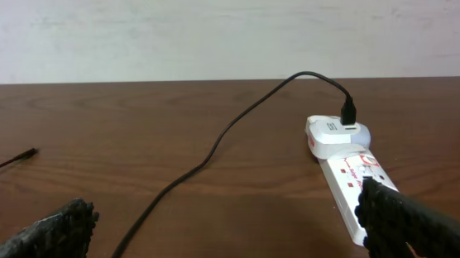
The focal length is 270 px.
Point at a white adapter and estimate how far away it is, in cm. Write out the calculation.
Pixel: (338, 141)
Edge pixels: (328, 184), (377, 161)
Size in pixels = √((377 − 328)² + (184 − 161)²) = 54 px
Physical size ≈ 6.3 cm
Distance = focal length × physical size / size in pixels = 270 × 6.3 / 54 = 31.5 cm
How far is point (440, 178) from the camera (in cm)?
32.1
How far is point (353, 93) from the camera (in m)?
0.528
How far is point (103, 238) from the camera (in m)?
0.276
